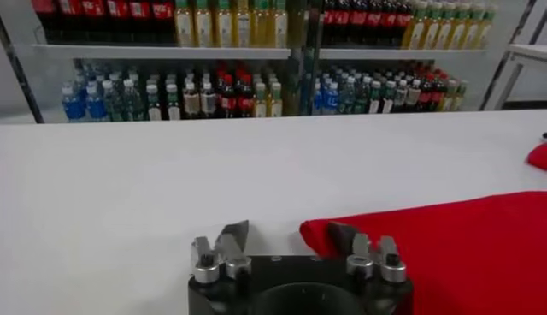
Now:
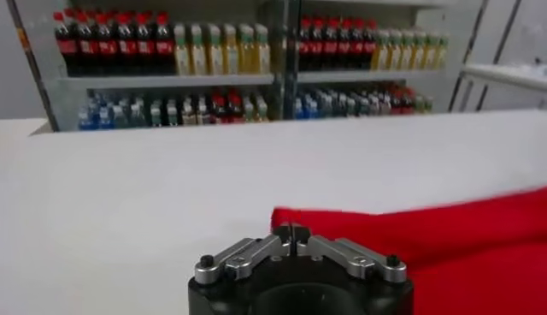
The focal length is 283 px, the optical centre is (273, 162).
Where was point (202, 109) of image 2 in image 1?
[207, 87]
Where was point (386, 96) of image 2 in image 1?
[415, 78]
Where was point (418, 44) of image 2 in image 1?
[459, 18]
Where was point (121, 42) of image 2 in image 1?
[110, 1]
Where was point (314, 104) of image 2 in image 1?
[335, 85]
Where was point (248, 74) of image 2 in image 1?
[261, 47]
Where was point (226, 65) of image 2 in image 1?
[235, 35]
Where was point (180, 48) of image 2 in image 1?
[182, 12]
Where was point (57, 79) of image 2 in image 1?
[33, 45]
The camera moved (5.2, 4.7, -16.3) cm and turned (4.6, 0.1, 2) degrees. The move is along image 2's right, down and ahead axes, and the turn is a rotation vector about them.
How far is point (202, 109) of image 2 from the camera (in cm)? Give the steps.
Same point in image 1: (207, 87)
Lens distortion: small
Without the rotation = (207, 87) rotated by (-4.6, -0.1, -2) degrees = (205, 113)
Shift in y = 113 - 109 = 4 px, too small to triangulate
Depth ≈ 132.2 cm
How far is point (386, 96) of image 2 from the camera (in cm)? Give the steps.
Same point in image 1: (415, 78)
Lens distortion: small
Without the rotation = (415, 78) rotated by (-4.6, -0.1, -2) degrees = (409, 98)
Shift in x = 409 - 386 = 23 px
Pixels from centre = 409 - 273 = 136 px
Depth = (focal length × move right - pixels from centre × move ahead) / shift = (283 × 5.2 - 136 × (-16.3)) / 23 = (1471.6 - (-2216.8)) / 23 = 3688.4 / 23 = 160.4 cm
